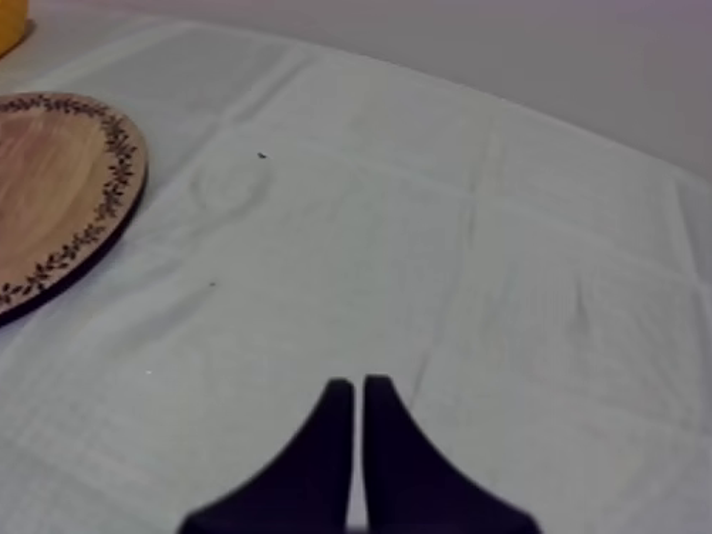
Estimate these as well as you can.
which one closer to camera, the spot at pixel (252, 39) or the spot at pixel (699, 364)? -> the spot at pixel (699, 364)
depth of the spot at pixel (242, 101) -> about 18.9 inches
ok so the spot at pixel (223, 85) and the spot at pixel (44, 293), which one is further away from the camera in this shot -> the spot at pixel (223, 85)
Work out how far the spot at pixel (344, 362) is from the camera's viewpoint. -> about 12.3 inches
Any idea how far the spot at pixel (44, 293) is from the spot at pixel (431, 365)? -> about 9.2 inches
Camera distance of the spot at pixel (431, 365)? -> about 12.6 inches
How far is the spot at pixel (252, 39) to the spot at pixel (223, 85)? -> about 4.5 inches
